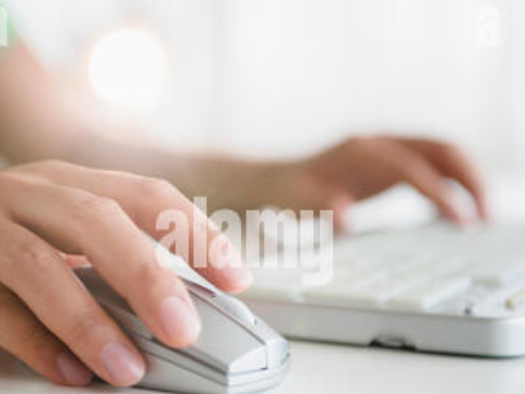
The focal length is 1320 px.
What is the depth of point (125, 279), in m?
0.50
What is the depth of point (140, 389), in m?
0.51
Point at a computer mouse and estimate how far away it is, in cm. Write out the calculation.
Location: (212, 353)
Opposite edges: (74, 270), (286, 373)
Span in the image = √((286 - 74)² + (373 - 270)²) = 236 px
True span ≈ 9.0 cm
Distance = focal length · true span / span in the image = 1320 · 9.0 / 236 = 50.3 cm
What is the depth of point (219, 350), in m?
0.50
